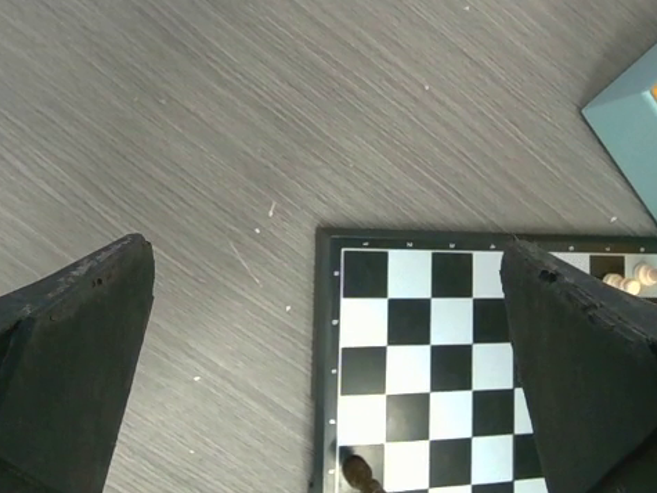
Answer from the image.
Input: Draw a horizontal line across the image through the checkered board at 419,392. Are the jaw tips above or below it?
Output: above
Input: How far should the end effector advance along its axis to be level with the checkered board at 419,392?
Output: ~6.7 cm
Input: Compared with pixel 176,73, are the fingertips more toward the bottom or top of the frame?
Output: bottom
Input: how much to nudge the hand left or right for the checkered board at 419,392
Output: right: 5.9 cm
